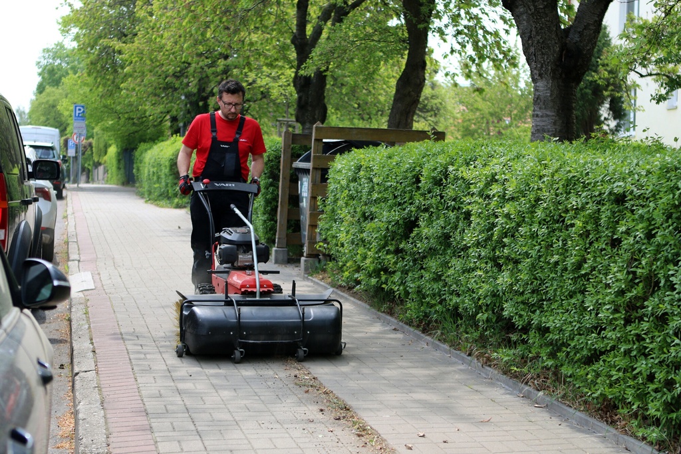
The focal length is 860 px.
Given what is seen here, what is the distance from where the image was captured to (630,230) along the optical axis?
4.82 meters

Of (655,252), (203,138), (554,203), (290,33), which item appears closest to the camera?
(655,252)

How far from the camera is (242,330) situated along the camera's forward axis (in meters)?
6.55

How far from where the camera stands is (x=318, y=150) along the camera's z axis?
11742 millimetres

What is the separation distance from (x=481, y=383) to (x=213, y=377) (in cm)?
196

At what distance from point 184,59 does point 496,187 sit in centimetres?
1905

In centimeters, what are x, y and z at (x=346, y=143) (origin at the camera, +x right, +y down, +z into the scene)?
(8, -118, 1216)

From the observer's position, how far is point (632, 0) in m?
12.7

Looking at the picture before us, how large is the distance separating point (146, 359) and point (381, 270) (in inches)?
117

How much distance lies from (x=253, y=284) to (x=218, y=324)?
0.52 meters

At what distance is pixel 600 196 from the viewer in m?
5.07

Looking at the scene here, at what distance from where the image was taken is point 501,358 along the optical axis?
252 inches

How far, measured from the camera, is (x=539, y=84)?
9602 millimetres

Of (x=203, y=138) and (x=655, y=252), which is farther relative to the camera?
(x=203, y=138)

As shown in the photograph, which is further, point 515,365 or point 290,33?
point 290,33

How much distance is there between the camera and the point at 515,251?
6.03 meters

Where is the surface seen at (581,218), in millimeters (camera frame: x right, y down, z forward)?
(1469, -53, 5223)

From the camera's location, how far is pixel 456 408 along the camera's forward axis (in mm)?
5629

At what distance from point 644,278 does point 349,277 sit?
530cm

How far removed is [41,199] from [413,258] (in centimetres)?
610

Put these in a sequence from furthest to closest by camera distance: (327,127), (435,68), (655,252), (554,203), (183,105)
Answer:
(183,105), (435,68), (327,127), (554,203), (655,252)

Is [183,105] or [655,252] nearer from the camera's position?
[655,252]

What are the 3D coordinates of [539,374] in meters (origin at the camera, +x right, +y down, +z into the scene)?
(1.40, 1.04, 6.02)
